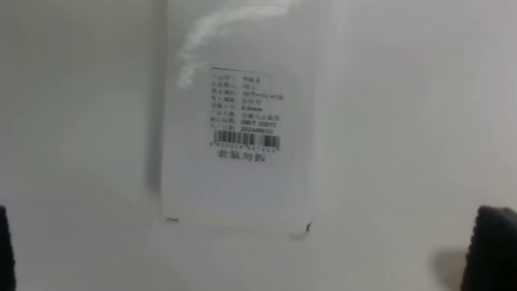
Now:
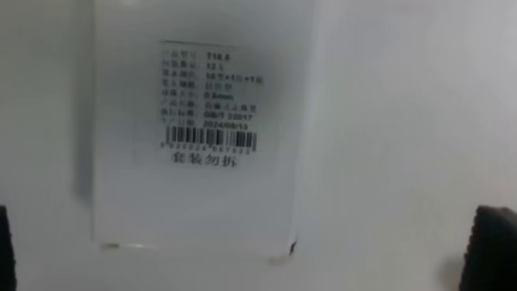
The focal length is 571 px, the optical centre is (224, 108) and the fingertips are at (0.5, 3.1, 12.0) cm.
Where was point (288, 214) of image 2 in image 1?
[303, 199]
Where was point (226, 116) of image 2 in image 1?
[257, 123]
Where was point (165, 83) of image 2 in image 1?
[214, 98]
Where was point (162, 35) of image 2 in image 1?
[212, 62]
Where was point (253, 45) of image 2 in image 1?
[276, 72]
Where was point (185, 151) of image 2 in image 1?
[228, 149]
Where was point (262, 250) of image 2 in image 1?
[284, 227]
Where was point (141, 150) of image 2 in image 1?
[195, 147]
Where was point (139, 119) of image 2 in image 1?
[194, 124]
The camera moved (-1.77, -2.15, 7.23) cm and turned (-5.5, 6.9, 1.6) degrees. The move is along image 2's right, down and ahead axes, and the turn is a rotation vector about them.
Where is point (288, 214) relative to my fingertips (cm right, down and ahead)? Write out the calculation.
Match in image 1: (303, 199)
Lens distortion: small
Without the rotation = (303, 199) rotated by (5.5, -6.9, -1.6) degrees = (235, 142)
Disparity in y = 142 - 214 = -72 px
Pixels from centre = 142 - 108 = 34 px
Depth = (focal length · move down - pixels from centre · move ahead) / disparity = (571 · (-2.15) - 34 · 7.23) / (-72) = (-1227.65 - 245.82) / (-72) = -1473.47 / (-72) = 20.5 cm
Right of the camera = (x - centre x) · depth / focal length = (288 - 224) · 20.5 / 571 = 2.3 cm
Down from the camera = (y - centre y) · depth / focal length = (214 - 108) · 20.5 / 571 = 3.8 cm
Offset = (right, down, depth) - fingertips = (2.3, 3.8, 20.5) - (0.5, 3.1, 12.0) = (1.8, 0.7, 8.5) cm
If I closed now, would that point be between the fingertips? no
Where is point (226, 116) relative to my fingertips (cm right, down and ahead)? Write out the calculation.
Match in image 1: (257, 123)
Lens distortion: small
Without the rotation = (257, 123) rotated by (5.5, -6.9, -1.6) degrees = (188, 68)
Disparity in y = 68 - 116 = -48 px
Pixels from centre = 68 - 108 = -40 px
Depth = (focal length · move down - pixels from centre · move ahead) / disparity = (571 · (-2.15) - (-40) · 7.23) / (-48) = (-1227.65 - (-289.2)) / (-48) = -938.45 / (-48) = 19.6 cm
Right of the camera = (x - centre x) · depth / focal length = (226 - 224) · 19.6 / 571 = 0.1 cm
Down from the camera = (y - centre y) · depth / focal length = (116 - 108) · 19.6 / 571 = 0.3 cm
Offset = (right, down, depth) - fingertips = (0.1, 0.3, 19.6) - (0.5, 3.1, 12.0) = (-0.4, -2.8, 7.6) cm
If I closed now, would that point be between the fingertips? no
